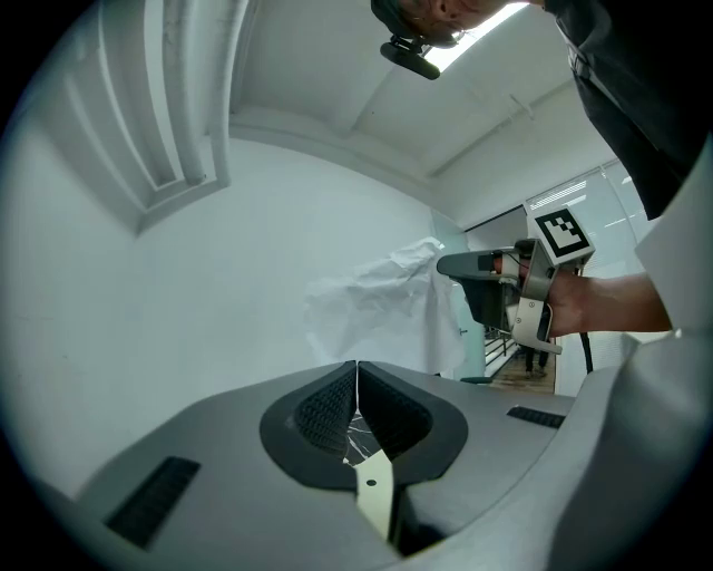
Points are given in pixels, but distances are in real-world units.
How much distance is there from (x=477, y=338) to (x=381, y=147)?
2908 millimetres

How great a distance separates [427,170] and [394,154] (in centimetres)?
71.4

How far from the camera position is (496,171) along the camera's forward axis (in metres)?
1.80

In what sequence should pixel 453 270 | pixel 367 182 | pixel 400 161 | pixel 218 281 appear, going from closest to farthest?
pixel 453 270
pixel 218 281
pixel 367 182
pixel 400 161

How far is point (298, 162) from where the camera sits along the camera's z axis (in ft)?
3.87

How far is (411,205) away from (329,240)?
117.5 centimetres

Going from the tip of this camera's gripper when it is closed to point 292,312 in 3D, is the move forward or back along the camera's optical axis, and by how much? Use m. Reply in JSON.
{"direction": "forward", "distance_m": 0.838}

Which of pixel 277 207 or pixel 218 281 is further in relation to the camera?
pixel 277 207

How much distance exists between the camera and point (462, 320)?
168.4 centimetres

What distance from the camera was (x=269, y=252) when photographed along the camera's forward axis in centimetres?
94.7

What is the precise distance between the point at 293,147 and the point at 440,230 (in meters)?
1.91

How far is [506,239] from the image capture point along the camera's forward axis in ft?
8.66

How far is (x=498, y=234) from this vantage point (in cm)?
269.7

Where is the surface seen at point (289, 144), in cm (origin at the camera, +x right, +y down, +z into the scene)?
(-71.5, -139.5, 132.2)

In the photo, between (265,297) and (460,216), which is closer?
(265,297)

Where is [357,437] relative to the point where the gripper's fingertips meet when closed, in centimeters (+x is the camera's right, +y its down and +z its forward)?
(-2.2, 55.9, 41.7)

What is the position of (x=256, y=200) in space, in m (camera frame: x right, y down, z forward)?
(-0.699, -0.563, 0.959)

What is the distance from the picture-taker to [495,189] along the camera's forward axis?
1.87 m

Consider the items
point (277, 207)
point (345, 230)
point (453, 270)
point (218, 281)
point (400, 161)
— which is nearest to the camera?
point (453, 270)

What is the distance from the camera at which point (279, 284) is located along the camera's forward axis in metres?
0.94

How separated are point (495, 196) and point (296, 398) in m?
3.00

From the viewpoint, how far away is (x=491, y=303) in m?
0.19

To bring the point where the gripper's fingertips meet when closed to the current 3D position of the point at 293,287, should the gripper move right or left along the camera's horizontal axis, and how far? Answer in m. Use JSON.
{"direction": "left", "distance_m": 0.417}

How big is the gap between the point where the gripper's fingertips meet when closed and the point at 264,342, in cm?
94.5

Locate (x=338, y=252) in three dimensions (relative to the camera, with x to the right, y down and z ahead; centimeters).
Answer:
(-16.1, -22.4, 119.0)

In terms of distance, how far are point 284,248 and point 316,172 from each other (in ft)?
2.53
